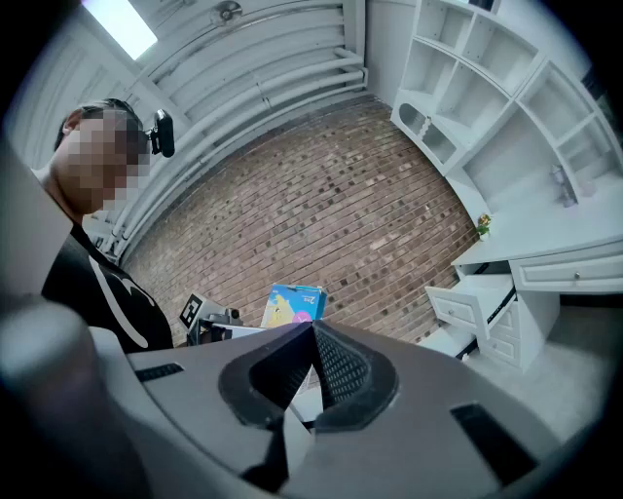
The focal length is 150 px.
How far is the box at 291,304 from where the picture was taken? Round it. Say it as you would aloud. Answer: twenty centimetres
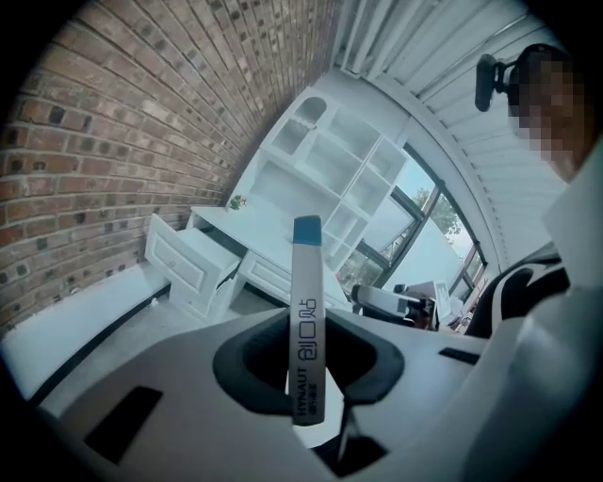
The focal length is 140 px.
How far is the box at 308,320 from where the picture was taken? Round it. Say it as you would aloud. Answer: nine centimetres
